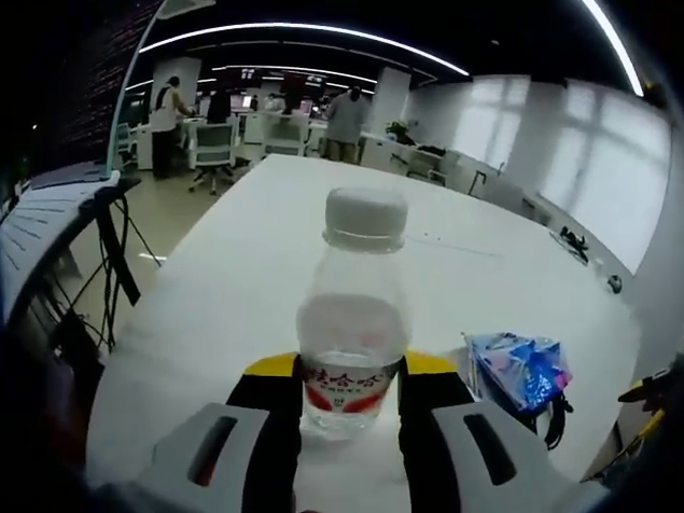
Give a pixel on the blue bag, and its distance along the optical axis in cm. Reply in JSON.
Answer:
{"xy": [520, 370], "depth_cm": 16.1}

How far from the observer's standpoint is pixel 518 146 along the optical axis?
2.192 meters

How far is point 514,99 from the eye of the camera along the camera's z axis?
6.807ft

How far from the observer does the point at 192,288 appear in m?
0.255

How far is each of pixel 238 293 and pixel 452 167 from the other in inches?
128.01

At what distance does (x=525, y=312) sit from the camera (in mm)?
337

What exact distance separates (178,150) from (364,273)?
3.760 metres

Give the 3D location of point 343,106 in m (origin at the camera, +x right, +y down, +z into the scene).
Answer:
(-0.002, -1.736, 2.248)

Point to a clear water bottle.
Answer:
(353, 320)

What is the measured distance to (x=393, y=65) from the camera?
12.941 ft

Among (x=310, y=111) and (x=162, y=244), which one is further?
(x=310, y=111)

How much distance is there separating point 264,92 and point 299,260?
6055 mm

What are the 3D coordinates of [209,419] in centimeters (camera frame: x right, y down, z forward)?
(-4.4, 5.3, 5.1)

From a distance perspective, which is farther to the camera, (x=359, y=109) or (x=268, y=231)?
(x=359, y=109)

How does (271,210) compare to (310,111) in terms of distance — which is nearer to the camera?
(271,210)

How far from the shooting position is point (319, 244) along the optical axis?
1.294 feet

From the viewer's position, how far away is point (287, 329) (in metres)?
0.243

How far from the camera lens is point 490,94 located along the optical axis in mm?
2539

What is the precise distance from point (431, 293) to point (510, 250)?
447 millimetres
